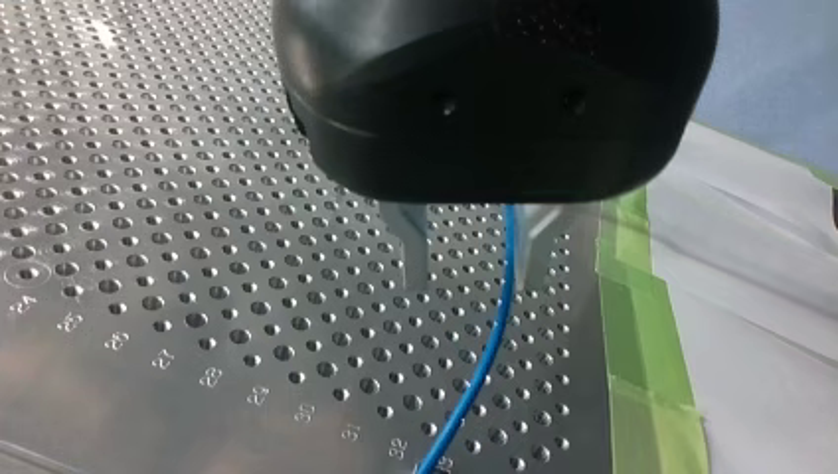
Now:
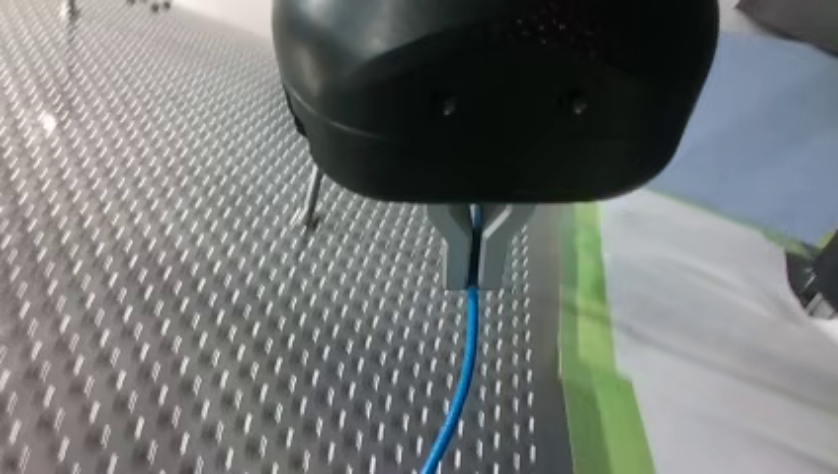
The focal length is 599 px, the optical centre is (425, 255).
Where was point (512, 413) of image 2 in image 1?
[550, 296]
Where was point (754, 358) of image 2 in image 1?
[789, 277]
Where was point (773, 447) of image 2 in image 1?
[800, 350]
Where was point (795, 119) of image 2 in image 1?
out of view
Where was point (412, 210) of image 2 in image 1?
hidden
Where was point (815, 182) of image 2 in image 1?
out of view
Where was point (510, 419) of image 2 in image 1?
[548, 301]
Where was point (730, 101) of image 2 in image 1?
[788, 39]
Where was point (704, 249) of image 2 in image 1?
[749, 180]
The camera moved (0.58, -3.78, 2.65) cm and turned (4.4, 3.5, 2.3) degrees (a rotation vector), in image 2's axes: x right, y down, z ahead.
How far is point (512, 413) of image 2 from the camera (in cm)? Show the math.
In image 1: (550, 296)
Lens distortion: small
With the camera's turn undone = (550, 296) rotated by (-4.4, -3.5, -2.3) degrees = (516, 338)
Parallax in y = 338 - 413 = -75 px
Pixels from centre = 338 - 255 = 83 px
Depth = (focal length × move down - pixels from centre × move ahead) / parallax = (599 × (-3.78) - 83 × 2.65) / (-75) = (-2264.22 - 219.95) / (-75) = -2484.17 / (-75) = 33.1 cm
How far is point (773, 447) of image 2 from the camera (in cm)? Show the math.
In image 1: (800, 350)
Lens distortion: small
With the camera's turn undone = (800, 350) rotated by (-4.4, -3.5, -2.3) degrees = (760, 379)
Parallax in y = 379 - 447 = -68 px
Pixels from centre = 379 - 255 = 124 px
Depth = (focal length × move down - pixels from centre × move ahead) / parallax = (599 × (-3.78) - 124 × 2.65) / (-68) = (-2264.22 - 328.6) / (-68) = -2592.82 / (-68) = 38.1 cm
